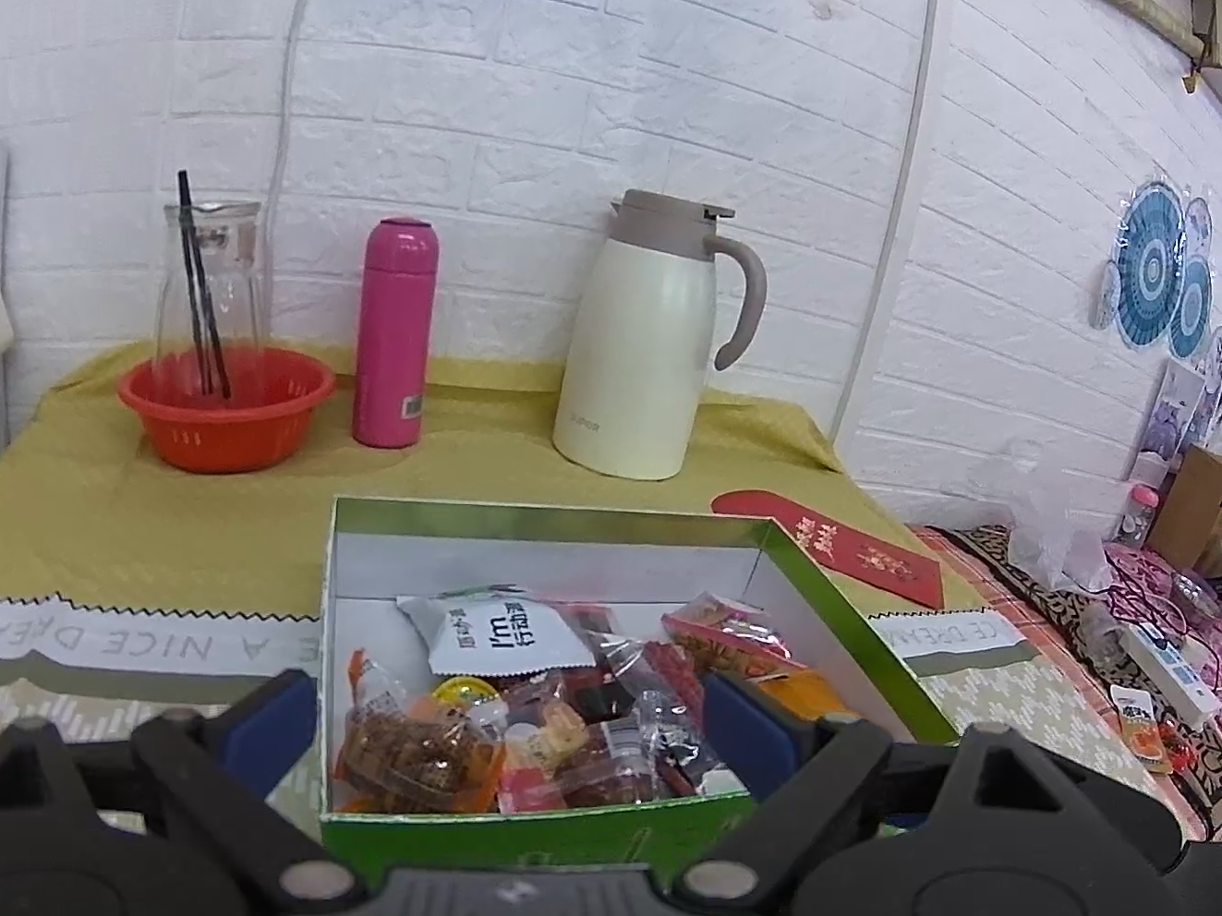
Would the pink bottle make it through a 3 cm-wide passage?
no
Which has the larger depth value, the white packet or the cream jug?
cream jug
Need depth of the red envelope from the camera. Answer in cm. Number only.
57.1
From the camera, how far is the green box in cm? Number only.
34.7
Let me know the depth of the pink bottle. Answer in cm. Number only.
55.8
